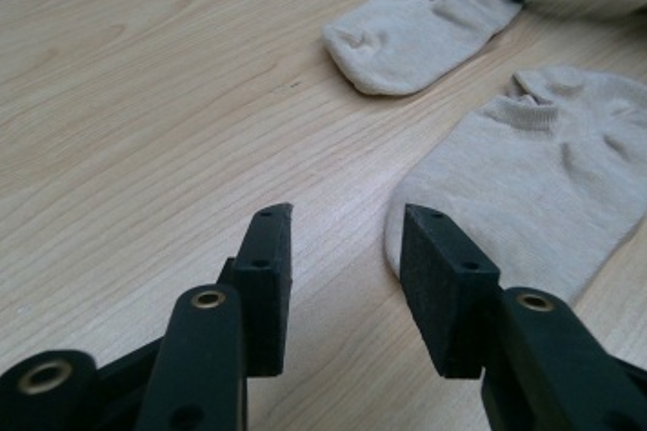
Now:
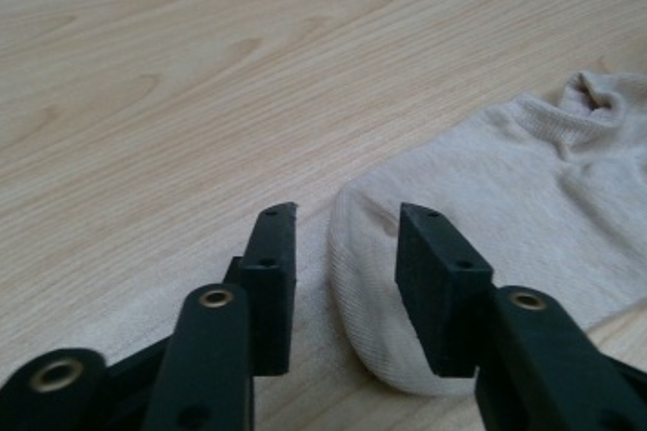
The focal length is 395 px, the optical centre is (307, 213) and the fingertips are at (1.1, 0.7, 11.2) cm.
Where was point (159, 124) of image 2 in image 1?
[128, 51]
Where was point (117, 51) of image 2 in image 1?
[92, 13]
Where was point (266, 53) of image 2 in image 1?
[197, 6]
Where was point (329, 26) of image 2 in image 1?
out of view
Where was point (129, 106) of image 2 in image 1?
[107, 43]
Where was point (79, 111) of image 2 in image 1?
[72, 49]
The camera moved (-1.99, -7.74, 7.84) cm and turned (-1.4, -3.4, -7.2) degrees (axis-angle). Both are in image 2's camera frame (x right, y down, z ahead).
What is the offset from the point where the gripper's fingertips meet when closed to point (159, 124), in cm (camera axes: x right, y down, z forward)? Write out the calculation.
Match in image 1: (128, 51)
Lens distortion: small
With the camera's turn undone = (128, 51) rotated by (1.4, 3.4, 7.2) degrees = (176, 24)
Shift in y = 24 - 124 = -100 px
Pixels from centre = 24 - 213 = -189 px
Depth = (focal length × move down - pixels from centre × move ahead) / shift = (395 × (-7.74) - (-189) × 7.84) / (-100) = (-3057.3 - (-1481.76)) / (-100) = -1575.54 / (-100) = 15.8 cm
Right of the camera = (x - centre x) × depth / focal length = (159 - 307) × 15.8 / 395 = -5.9 cm
Down from the camera = (y - centre y) × depth / focal length = (124 - 213) × 15.8 / 395 = -3.6 cm
From the fingertips = (right, down, depth) - fingertips = (-5.9, -3.6, 15.8) - (1.1, 0.7, 11.2) = (-7.0, -4.3, 4.6) cm
Between the fingers? no
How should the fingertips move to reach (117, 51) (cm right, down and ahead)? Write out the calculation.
Match in image 1: (92, 13)
Lens distortion: small
With the camera's turn undone = (92, 13) rotated by (1.4, 3.4, 7.2) degrees = (145, -17)
Shift in y = -17 - 51 = -68 px
Pixels from centre = -17 - 213 = -230 px
Depth = (focal length × move down - pixels from centre × move ahead) / shift = (395 × (-7.74) - (-230) × 7.84) / (-68) = (-3057.3 - (-1803.2)) / (-68) = -1254.1 / (-68) = 18.4 cm
Right of the camera ≈ -9.0 cm
Down from the camera ≈ -7.7 cm
From the fingertips = (right, down, depth) - fingertips = (-9.0, -7.7, 18.4) - (1.1, 0.7, 11.2) = (-10.1, -8.4, 7.2) cm
Between the fingers? no
